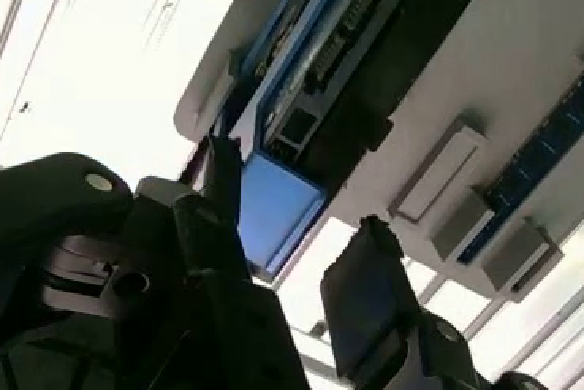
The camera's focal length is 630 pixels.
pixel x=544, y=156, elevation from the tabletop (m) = 0.026
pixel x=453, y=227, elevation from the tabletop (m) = 0.017
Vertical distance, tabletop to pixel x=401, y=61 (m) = 0.156
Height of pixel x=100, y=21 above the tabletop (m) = 0.000
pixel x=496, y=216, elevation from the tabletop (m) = 0.029
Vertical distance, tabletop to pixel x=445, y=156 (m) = 0.016
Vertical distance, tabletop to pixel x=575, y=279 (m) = 0.000
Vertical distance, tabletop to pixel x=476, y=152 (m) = 0.017
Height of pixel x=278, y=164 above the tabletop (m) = 0.158
